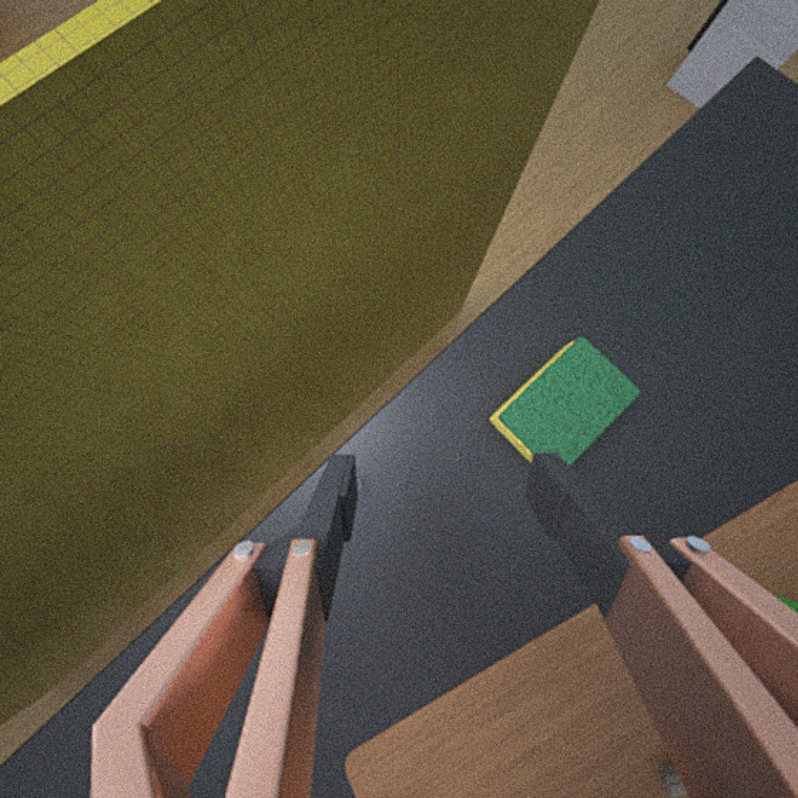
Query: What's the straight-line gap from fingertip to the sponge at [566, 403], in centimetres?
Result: about 15.0cm
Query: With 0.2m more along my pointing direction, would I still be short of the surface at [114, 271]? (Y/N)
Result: N
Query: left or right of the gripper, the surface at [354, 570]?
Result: left
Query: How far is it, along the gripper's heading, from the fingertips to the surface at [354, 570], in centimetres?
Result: about 5.7cm
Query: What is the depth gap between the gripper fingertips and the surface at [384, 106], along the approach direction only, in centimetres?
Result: about 24.4cm
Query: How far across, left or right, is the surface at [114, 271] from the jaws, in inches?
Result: 8.5in left
